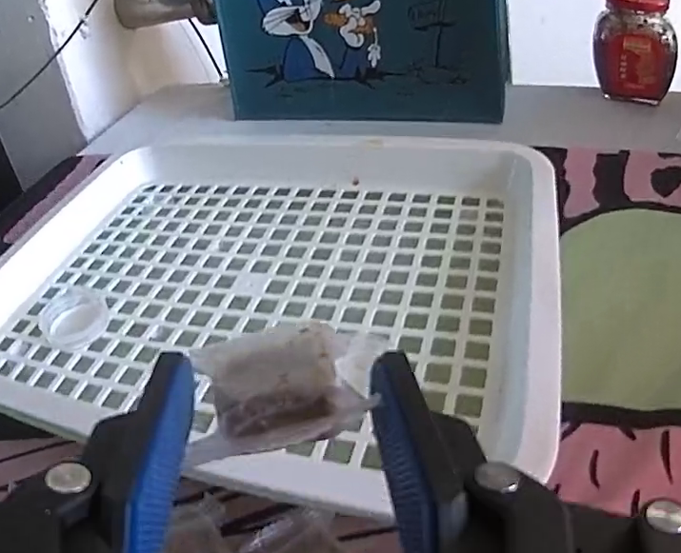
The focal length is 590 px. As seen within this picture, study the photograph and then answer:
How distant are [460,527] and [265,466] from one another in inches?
5.16

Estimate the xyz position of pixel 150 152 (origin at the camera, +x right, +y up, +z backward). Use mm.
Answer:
(-146, 94, -426)

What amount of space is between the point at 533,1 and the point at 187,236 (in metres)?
1.399

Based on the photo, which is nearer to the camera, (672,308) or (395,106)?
(672,308)

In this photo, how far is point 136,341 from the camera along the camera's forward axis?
0.950 feet

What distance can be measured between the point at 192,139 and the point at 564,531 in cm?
40.2

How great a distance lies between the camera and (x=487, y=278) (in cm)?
29.8

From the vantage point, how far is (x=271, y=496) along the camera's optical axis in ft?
0.625

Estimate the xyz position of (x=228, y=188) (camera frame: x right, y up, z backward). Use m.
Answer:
(-0.079, 0.062, -0.404)

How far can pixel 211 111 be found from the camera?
0.562m

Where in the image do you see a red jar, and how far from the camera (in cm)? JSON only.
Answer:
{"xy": [635, 45], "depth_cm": 43.5}

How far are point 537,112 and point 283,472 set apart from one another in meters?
0.401

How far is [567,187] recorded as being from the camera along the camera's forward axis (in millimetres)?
368

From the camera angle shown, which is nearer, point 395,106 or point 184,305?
point 184,305

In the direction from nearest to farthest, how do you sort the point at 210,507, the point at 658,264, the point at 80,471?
the point at 80,471, the point at 210,507, the point at 658,264

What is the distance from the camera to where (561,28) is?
4.637ft

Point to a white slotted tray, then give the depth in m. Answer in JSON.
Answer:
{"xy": [538, 297], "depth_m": 0.246}

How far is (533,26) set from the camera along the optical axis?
4.711ft

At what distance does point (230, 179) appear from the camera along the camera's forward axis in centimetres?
41.1
